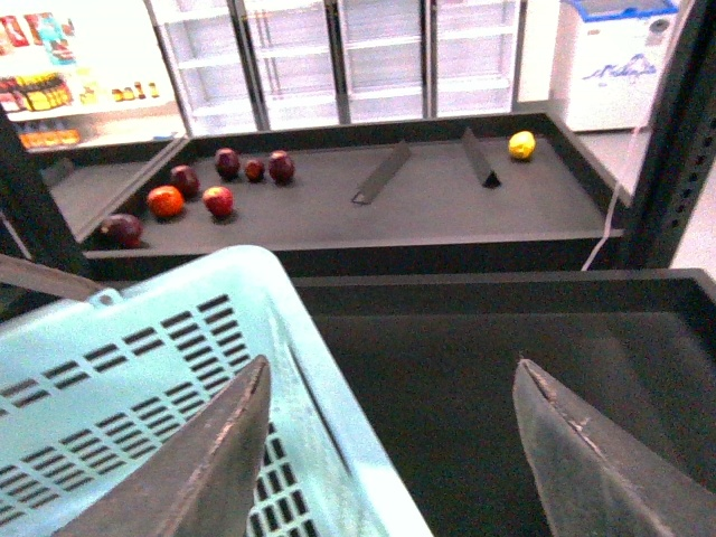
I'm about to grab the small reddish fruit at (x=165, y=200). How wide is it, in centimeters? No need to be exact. roughly 9 cm
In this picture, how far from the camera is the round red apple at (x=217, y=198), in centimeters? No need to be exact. Looks like 109 cm.
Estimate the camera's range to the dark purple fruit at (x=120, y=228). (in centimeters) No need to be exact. Roughly 100 cm.
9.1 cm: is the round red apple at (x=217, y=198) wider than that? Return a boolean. False
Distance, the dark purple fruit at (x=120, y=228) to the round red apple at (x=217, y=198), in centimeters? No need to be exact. Approximately 23 cm.
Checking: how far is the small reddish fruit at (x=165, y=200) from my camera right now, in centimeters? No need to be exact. Somewhere near 112 cm.
